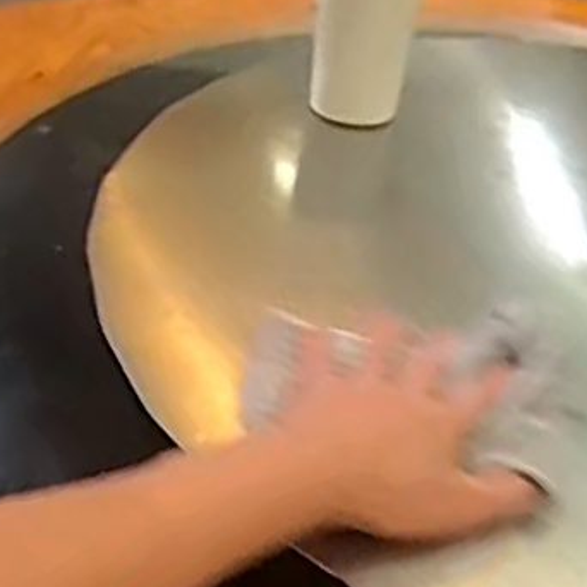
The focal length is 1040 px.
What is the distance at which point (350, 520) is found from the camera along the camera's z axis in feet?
1.433

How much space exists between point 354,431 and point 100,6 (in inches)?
29.83

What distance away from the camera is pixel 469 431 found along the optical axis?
51.5 centimetres

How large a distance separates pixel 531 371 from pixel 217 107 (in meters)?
0.401

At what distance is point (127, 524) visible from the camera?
0.366 metres

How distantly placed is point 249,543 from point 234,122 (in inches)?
20.88

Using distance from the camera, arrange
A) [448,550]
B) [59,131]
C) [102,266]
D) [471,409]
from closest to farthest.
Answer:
1. [448,550]
2. [471,409]
3. [102,266]
4. [59,131]

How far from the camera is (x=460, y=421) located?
51.6 centimetres

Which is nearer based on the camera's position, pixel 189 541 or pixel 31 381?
pixel 189 541

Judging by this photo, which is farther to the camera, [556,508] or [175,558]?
[556,508]

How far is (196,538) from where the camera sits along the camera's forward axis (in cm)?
38.2

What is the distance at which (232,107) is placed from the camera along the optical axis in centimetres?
86.6

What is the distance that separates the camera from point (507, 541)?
478 millimetres

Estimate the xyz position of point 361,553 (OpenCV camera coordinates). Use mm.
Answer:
(31, 119, 470)

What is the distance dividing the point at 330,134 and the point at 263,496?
1.851 feet

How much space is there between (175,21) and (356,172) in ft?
1.026

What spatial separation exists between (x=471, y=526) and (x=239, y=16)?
0.803 m

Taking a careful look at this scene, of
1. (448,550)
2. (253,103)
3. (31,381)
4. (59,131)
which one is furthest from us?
(253,103)

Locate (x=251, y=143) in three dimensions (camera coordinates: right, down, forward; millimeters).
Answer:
(-35, -125, 886)

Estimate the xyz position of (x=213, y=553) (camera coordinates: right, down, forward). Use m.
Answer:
(-0.030, 0.099, 0.388)

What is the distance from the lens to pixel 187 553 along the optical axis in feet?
1.244

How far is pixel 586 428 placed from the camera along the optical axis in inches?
21.68

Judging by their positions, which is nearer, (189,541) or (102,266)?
(189,541)
